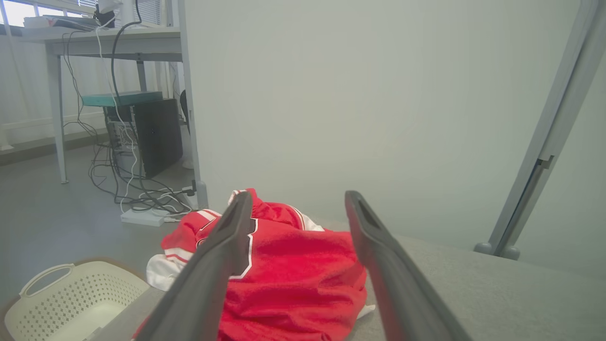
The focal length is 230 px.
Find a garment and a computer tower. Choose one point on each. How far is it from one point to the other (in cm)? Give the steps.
Garment: at (295, 295), depth ≈ 20.0 cm
Computer tower: at (150, 128), depth ≈ 144.0 cm
Offset in the image plane ≈ 104.6 cm
Depth offset = 144.0 - 20.0 = 124.0 cm
Total distance = √(offset in the image plane² + depth offset²) = √(104.6² + 124.0²) = 162.2 cm
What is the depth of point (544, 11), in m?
0.443
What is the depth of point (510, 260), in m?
0.374
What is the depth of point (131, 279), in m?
0.584
